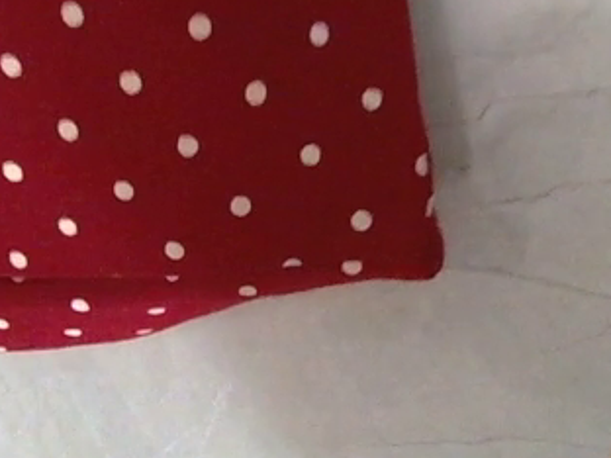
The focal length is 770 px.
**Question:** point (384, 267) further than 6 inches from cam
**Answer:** no

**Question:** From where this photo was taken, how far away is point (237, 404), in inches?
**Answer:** 6.3 inches

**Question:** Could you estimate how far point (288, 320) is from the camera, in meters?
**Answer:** 0.153 meters

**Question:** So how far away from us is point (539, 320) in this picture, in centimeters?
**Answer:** 13.8 centimeters

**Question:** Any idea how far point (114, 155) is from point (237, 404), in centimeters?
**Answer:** 6.9 centimeters

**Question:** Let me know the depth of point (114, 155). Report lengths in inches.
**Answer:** 4.4 inches

